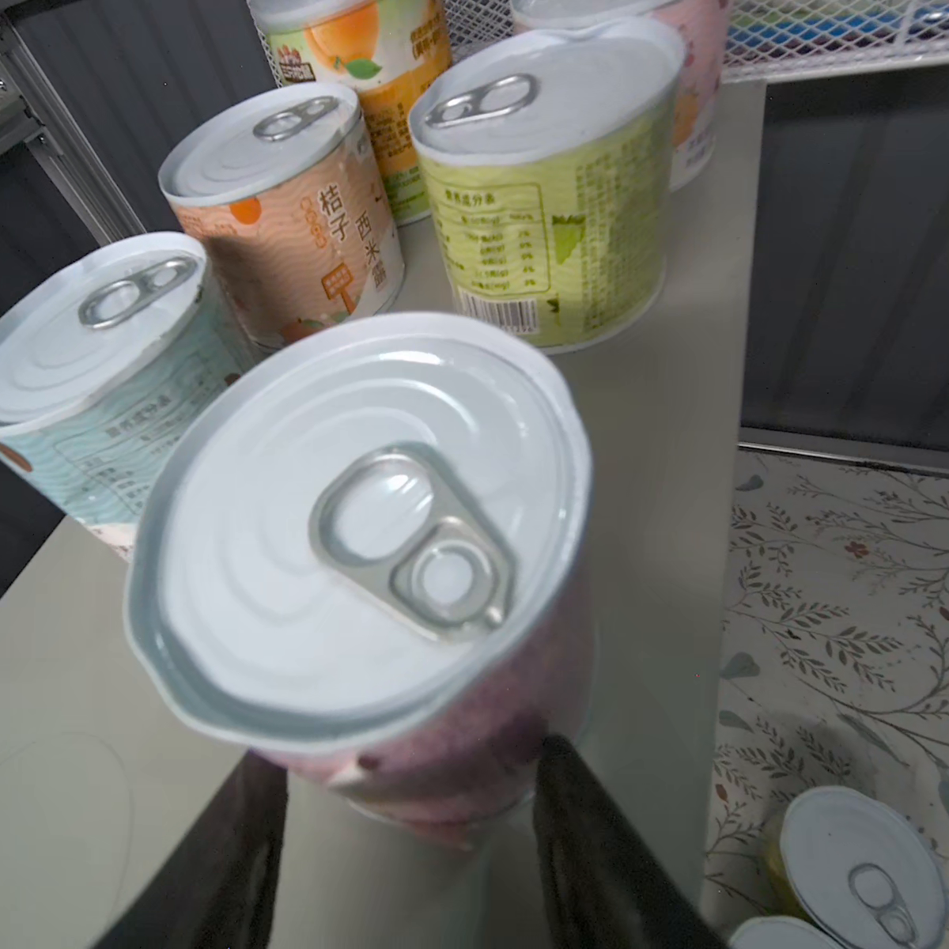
Left or right of the claw is the light blue can at (89, 377)? Return JSON.
=> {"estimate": "left"}
Camera-to-pink can at (300, 657) range? I need it in m. Return JSON.
=> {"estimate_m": 0.069}
Lateral offset direction of the pink can at (300, 657) relative to the TCP: left or right? Return JSON.
=> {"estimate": "left"}
Left/right offset of the green can at (543, 126) with respect to the end effector? I need it in m. Return JSON. Positive means right.
=> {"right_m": 0.036}
how much up/down does the arm need to go, in the gripper's frame, to face the light blue can at (89, 377) straight on
I need it in m. Return JSON. Positive means down.
=> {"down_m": -0.047}
